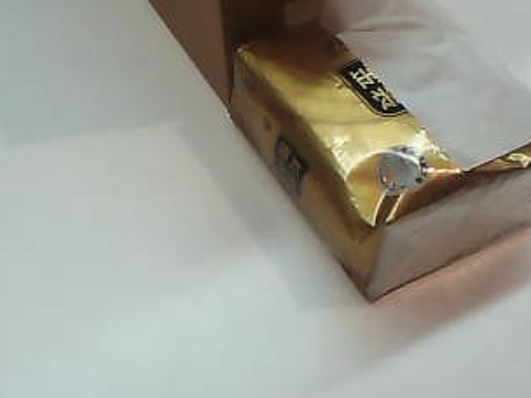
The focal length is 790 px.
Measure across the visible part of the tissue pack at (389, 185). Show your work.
Physical span ≈ 15.2 cm
Endpoints: (231, 109), (497, 237)
Span in pixels = √((497 - 231)² + (237 - 109)²) = 295 px
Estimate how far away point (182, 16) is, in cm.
47.0
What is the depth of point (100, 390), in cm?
35.2
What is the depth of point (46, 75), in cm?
49.3
